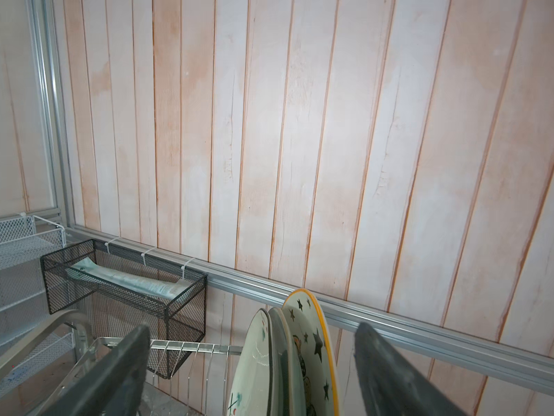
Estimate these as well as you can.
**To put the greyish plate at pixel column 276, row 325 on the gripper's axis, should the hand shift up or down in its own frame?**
down

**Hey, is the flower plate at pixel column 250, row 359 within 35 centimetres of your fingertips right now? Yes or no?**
yes

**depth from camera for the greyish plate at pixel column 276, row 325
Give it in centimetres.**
23 centimetres

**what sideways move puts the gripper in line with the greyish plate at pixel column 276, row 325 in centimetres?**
right 2 centimetres

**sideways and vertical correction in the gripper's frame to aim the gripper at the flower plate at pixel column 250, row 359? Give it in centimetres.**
left 1 centimetre, then down 21 centimetres

